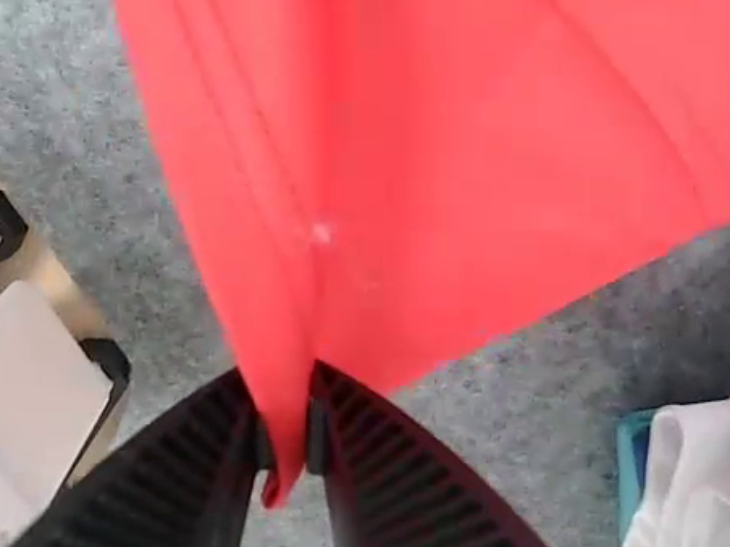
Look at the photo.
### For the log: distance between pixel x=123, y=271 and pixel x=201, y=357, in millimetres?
About 35 mm.

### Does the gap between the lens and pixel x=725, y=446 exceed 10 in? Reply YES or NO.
NO.

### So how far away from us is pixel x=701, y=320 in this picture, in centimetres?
About 20.6 cm.

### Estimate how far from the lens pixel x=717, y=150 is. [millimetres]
About 169 mm.

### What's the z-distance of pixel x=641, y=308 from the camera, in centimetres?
About 20.5 cm.

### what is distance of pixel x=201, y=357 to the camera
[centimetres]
About 22.2 cm.

